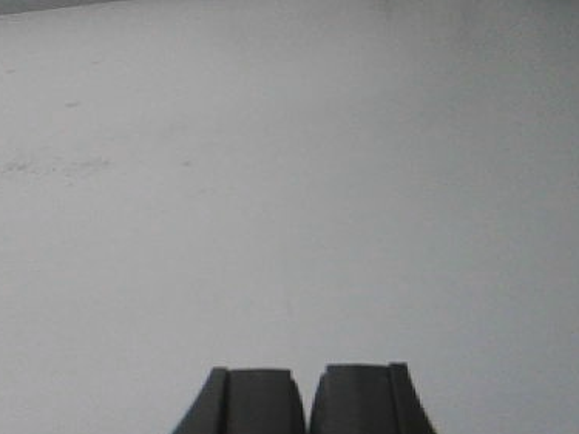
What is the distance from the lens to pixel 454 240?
5.634 ft

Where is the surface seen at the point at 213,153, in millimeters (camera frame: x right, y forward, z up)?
(-223, 2256, 186)

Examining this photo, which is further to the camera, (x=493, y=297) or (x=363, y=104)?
(x=363, y=104)

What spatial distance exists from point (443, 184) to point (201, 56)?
1.425 metres

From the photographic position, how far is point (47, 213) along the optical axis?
2052 mm

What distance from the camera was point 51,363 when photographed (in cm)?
150.8

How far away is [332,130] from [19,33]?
1.997 meters

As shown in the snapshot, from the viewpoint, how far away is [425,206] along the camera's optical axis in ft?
6.105

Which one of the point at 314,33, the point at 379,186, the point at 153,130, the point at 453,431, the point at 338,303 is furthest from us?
the point at 314,33

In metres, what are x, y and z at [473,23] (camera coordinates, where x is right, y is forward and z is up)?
(0.724, 3.011, 0.761)

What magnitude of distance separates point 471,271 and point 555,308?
0.196 metres

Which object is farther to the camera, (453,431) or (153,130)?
(153,130)

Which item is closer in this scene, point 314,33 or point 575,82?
point 575,82

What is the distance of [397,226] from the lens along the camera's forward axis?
5.895ft

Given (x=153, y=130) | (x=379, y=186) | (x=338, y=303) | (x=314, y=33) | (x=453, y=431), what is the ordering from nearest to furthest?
(x=453, y=431) < (x=338, y=303) < (x=379, y=186) < (x=153, y=130) < (x=314, y=33)

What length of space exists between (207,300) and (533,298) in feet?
2.200

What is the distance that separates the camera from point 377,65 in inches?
107.35

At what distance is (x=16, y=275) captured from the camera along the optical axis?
180.4 cm

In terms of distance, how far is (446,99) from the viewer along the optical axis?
240.8 centimetres

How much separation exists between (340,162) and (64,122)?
1.035 meters

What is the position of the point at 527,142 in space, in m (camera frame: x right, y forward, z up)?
(0.653, 2.091, 0.203)

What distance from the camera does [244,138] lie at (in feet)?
7.612

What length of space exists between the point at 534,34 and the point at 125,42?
1.681 meters
